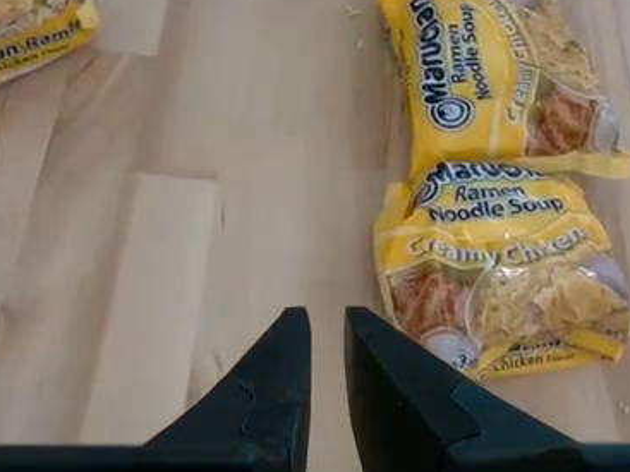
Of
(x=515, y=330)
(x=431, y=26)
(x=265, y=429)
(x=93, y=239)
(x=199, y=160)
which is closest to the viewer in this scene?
(x=265, y=429)

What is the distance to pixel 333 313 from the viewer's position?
27.9cm

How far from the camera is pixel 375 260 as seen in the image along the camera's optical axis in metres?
0.276

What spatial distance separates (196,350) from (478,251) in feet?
0.456

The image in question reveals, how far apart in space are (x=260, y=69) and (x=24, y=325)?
192 mm

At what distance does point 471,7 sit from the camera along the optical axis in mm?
327

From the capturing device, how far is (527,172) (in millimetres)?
290

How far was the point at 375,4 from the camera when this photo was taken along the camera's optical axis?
0.368 m

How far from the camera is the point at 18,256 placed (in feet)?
0.862

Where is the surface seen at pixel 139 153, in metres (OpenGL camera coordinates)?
(-0.095, 0.044, -0.296)

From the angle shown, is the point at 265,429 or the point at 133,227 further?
the point at 133,227

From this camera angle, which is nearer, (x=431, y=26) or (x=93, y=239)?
(x=93, y=239)

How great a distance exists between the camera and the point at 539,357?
266 mm

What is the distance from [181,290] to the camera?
0.887ft

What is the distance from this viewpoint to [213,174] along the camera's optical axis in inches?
11.75

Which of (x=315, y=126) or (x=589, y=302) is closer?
(x=589, y=302)

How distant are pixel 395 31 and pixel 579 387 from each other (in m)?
0.224

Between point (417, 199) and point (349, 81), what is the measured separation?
0.105 m

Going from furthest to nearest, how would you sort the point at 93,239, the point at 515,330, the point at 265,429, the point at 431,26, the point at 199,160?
the point at 431,26 → the point at 199,160 → the point at 93,239 → the point at 515,330 → the point at 265,429

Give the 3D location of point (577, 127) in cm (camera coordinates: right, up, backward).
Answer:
(13.8, 5.7, -30.3)

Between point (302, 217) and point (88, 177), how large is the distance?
0.376 ft

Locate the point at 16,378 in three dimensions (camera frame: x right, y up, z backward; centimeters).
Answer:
(-13.4, -6.4, -24.1)

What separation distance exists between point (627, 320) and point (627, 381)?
5.0 centimetres
